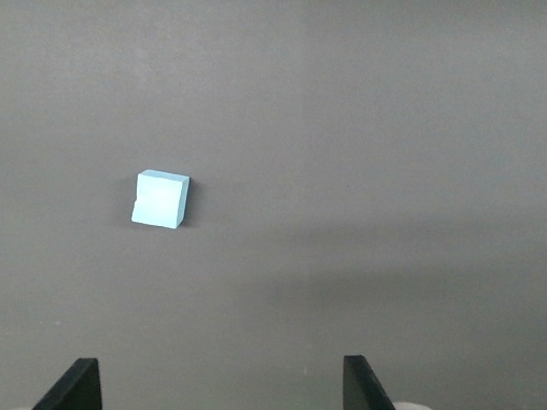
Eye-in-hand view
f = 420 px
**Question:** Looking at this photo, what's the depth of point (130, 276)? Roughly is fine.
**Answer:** I'd say 61 cm.

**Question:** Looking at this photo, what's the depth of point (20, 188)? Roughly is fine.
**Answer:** I'd say 57 cm.

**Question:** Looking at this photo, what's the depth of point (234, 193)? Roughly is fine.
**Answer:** I'd say 59 cm.

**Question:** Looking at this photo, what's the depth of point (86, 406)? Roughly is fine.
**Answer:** I'd say 13 cm.

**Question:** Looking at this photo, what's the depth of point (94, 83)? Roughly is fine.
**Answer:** I'd say 55 cm.

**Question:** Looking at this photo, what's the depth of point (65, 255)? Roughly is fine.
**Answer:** I'd say 59 cm.

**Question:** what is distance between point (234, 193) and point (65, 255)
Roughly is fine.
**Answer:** I get 27 cm.

